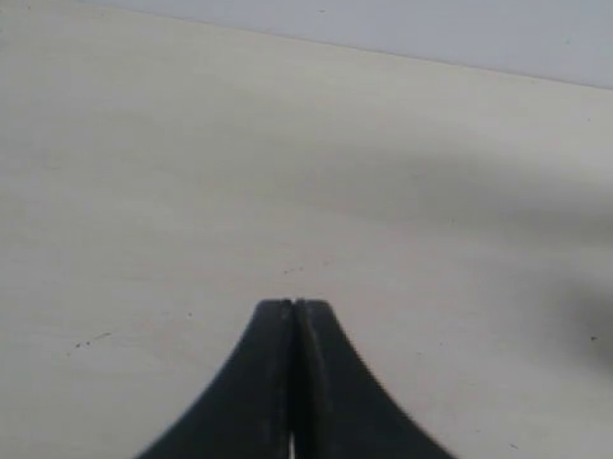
Input: Along the viewing direction, how far away is point column 68, row 336? A rough figure will do. Don't use digits.
Output: thirty-three centimetres
Input: Looking at this photo, is point column 70, row 388 farther from the camera than point column 558, row 315?
Output: no
Input: is point column 230, row 263 closer than 67 centimetres to the camera
Output: yes
Input: Depth estimate for point column 356, row 212, please. A rough figure will do. Don't use digits.
Output: forty-three centimetres
